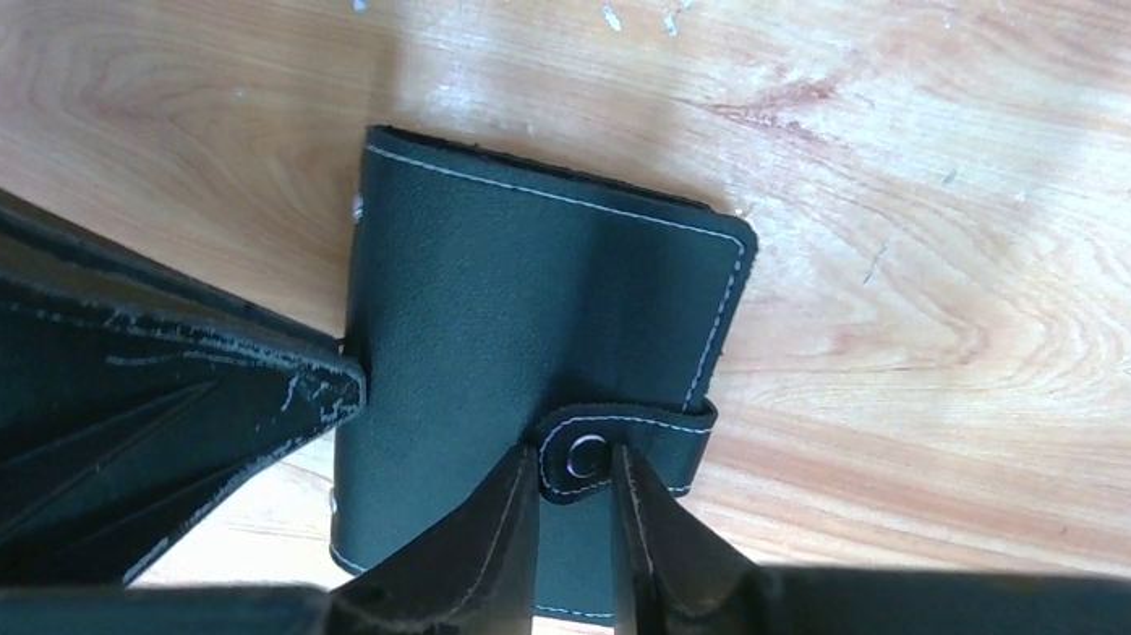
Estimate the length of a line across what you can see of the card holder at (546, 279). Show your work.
Physical size ≈ 8.1 cm
Opposite edges: (345, 343), (711, 429)
Size in pixels = √((711 − 345)² + (429 − 343)²) = 376 px
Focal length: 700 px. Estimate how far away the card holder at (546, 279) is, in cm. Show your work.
Distance = focal length × physical size / size in pixels = 700 × 8.1 / 376 = 15.1 cm
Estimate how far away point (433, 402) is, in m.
0.15
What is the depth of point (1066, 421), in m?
0.16
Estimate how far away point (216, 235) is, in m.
0.15
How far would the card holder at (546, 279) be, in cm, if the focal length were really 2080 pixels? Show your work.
Distance = focal length × physical size / size in pixels = 2080 × 8.1 / 376 = 44.8 cm
